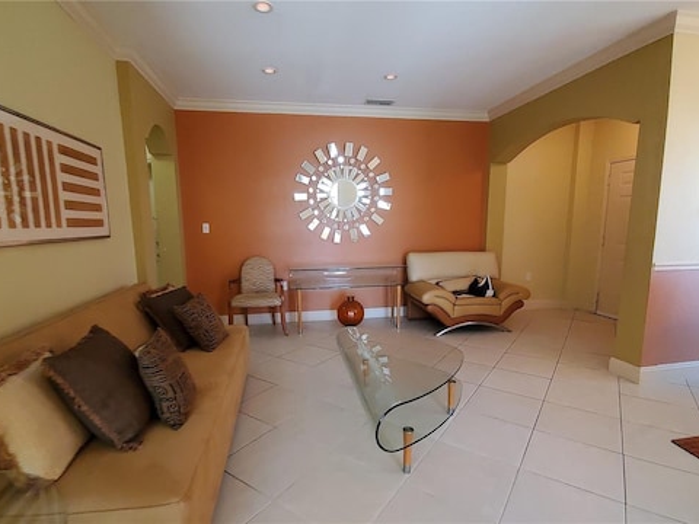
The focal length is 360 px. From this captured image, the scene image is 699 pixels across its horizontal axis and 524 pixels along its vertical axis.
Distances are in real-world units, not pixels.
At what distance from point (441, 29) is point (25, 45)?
94.1 inches

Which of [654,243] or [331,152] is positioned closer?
[654,243]

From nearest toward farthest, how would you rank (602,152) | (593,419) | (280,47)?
(593,419), (280,47), (602,152)

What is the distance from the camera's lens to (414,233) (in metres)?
4.61

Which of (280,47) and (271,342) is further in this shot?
(271,342)

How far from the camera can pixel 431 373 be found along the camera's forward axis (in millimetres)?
2256

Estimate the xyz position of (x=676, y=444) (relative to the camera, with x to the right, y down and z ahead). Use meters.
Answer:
(1.83, 1.02, 1.98)

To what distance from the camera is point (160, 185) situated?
395 cm

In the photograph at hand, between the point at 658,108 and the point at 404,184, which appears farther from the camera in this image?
the point at 404,184

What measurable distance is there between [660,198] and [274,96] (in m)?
3.57

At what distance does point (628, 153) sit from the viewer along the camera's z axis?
4.13m

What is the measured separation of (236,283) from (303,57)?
2547 mm

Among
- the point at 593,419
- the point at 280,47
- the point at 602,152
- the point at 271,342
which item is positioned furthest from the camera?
the point at 602,152

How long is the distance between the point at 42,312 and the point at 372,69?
2.94 metres

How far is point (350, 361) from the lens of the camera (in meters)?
2.44

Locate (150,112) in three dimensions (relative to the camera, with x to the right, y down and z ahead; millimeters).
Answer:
(-1768, -1329, 3180)

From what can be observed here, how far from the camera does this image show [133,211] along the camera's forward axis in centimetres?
285

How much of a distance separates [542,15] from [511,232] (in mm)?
2912

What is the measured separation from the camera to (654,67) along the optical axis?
2.50 metres

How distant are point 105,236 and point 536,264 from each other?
16.0ft

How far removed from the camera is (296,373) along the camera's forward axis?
9.72 feet

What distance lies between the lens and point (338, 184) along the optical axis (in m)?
4.33

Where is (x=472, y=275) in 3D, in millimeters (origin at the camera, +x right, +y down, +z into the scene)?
(1532, 171, 4417)
